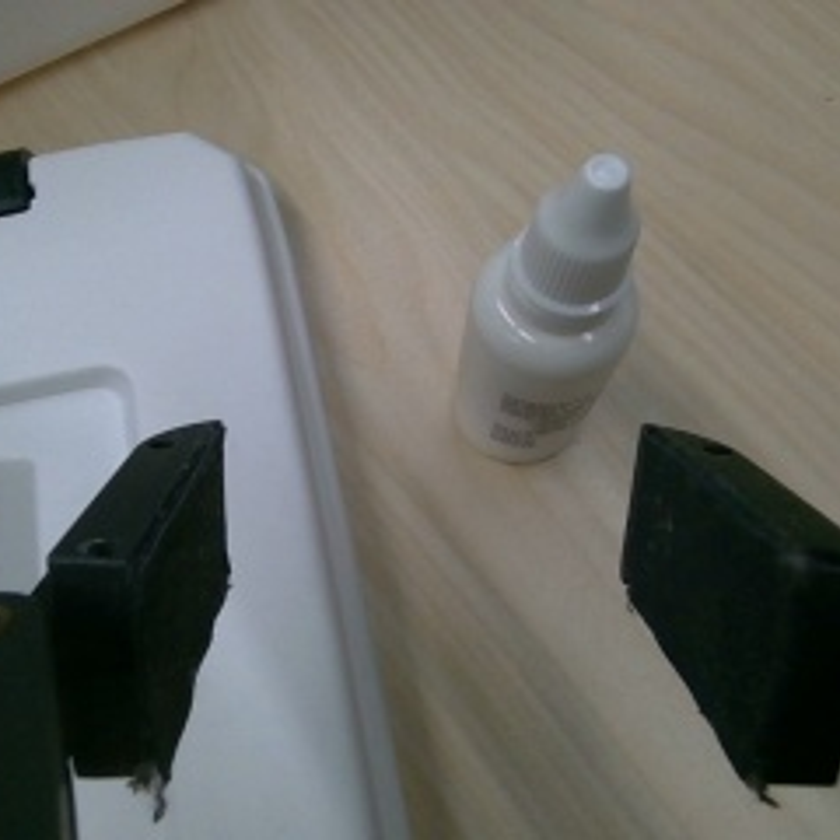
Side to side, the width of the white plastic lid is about 1.5 cm.
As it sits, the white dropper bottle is 8.6 cm tall.
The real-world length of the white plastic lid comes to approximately 2.5 cm.
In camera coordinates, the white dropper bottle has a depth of 12.7 cm.
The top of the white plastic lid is 8.6 cm above the table.
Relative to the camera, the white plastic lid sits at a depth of 11.4 cm.
